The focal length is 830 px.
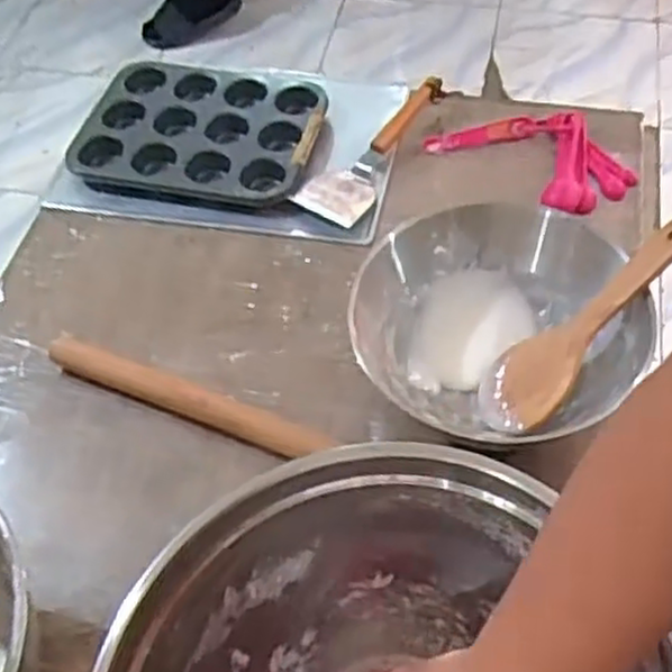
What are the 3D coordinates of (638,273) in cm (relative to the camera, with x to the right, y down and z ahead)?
(24.1, -5.0, 63.7)

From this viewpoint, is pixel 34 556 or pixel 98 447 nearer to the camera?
pixel 34 556

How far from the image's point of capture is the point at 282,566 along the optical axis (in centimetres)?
56.3

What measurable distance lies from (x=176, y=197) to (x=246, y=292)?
0.448 feet

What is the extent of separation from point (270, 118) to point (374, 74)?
3.862 ft

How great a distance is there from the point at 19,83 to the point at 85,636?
176.3 centimetres

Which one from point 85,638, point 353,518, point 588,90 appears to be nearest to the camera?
point 353,518

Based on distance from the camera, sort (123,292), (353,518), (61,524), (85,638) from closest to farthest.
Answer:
(353,518) → (85,638) → (61,524) → (123,292)

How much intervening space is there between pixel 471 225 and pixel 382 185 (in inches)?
7.32

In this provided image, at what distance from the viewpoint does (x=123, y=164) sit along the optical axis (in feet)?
2.94

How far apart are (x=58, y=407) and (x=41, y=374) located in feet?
0.13

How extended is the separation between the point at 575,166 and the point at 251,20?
140.2cm

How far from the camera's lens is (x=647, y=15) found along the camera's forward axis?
6.308ft

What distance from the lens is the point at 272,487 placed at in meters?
0.51

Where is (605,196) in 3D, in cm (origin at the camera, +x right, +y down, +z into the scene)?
(28.0, -14.5, 83.8)

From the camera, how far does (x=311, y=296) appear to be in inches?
31.86

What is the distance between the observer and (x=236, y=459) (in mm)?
701

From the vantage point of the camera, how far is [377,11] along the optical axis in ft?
6.61

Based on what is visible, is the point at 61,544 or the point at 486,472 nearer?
the point at 486,472

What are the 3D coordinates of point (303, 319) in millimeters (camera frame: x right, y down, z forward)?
(-29, -15, 797)

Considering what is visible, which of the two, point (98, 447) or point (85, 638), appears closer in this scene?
point (85, 638)

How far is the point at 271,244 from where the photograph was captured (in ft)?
2.75

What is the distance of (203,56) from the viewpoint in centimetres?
200.4
